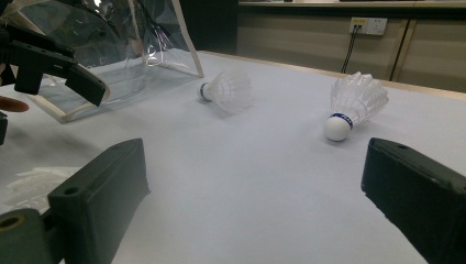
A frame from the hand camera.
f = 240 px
Would the white shuttlecock at (359, 99) make it through a 10 centimeters-wide passage? Format: JSON -> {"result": true}
Need depth of the white shuttlecock at (359, 99) from the camera. (Unit: cm) Format: JSON -> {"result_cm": 25.5}
